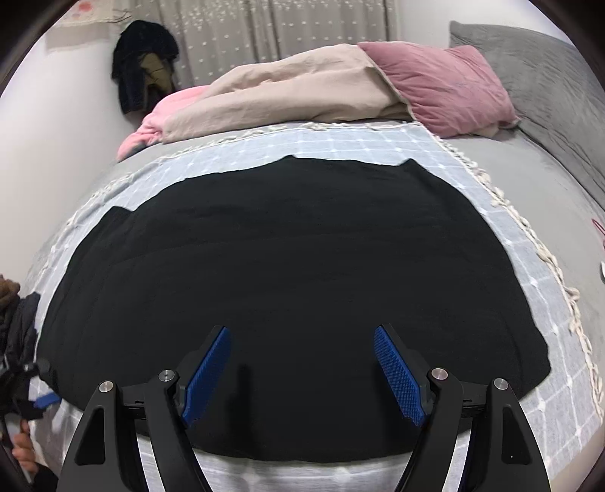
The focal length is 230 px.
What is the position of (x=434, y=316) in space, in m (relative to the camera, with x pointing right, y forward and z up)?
(0.098, 0.152, -0.039)

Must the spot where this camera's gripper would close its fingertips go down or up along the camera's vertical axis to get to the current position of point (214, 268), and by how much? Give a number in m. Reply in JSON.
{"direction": "up", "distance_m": 0.033}

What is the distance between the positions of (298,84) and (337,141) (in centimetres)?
32.2

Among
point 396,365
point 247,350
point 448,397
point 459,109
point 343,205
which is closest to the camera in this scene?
point 448,397

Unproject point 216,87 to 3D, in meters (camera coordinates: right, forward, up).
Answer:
(-0.367, 0.739, 0.757)

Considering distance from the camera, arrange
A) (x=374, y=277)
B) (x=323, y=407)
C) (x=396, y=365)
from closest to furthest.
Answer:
(x=396, y=365) < (x=323, y=407) < (x=374, y=277)

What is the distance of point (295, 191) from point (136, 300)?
0.707 feet

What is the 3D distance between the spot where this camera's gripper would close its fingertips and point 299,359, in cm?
2.5

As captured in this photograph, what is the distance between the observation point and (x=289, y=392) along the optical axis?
0.12 meters

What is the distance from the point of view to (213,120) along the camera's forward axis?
0.65 metres

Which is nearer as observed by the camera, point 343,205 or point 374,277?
point 374,277

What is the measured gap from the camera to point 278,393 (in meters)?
0.12

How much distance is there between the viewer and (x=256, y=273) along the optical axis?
18.4 centimetres

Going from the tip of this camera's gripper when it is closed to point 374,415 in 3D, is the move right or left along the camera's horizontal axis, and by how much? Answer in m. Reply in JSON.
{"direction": "right", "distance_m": 0.040}

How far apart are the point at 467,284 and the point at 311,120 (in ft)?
2.15

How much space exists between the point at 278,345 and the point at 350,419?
66mm

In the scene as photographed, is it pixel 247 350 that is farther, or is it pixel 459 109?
pixel 459 109

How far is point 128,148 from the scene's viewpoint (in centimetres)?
75.5

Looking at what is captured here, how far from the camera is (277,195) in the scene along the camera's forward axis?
27.4cm

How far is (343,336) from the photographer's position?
0.15 m

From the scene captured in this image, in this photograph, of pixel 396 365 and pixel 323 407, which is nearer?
pixel 396 365

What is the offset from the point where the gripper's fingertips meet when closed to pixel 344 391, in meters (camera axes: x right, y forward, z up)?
(0.024, -0.008, -0.038)

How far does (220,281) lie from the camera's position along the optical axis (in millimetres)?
181

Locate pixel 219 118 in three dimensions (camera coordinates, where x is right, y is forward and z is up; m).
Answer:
(-0.281, 0.644, 0.497)

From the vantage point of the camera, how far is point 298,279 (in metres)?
0.18

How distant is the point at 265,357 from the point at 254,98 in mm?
767

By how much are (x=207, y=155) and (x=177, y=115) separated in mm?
432
